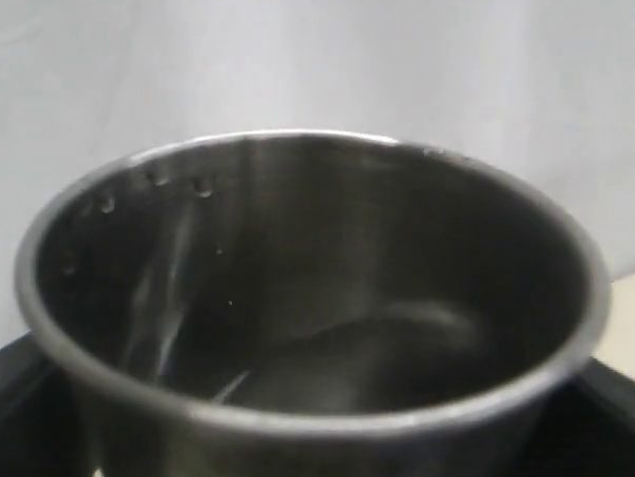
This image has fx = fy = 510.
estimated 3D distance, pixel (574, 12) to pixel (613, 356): 0.261 m
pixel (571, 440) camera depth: 0.083 m
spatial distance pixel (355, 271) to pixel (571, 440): 0.071 m
